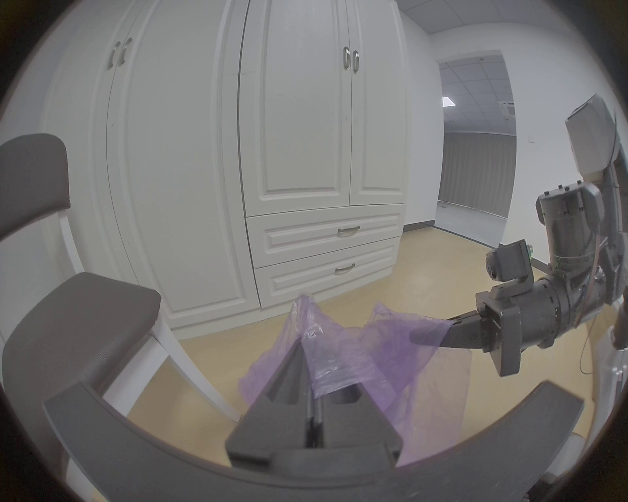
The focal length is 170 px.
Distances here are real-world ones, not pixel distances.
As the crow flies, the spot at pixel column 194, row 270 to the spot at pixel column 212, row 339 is 12 inches.
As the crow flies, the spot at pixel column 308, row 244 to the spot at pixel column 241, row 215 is 10 inches.
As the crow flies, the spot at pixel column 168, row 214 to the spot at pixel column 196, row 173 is 5 inches.
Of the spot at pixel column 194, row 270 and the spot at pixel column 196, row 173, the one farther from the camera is the spot at pixel column 194, row 270.
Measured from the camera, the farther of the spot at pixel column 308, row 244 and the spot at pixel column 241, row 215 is the spot at pixel column 308, row 244.
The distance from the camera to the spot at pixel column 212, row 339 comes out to 22 inches.
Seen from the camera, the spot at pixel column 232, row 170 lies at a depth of 17 inches.
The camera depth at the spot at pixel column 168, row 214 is 15 inches.
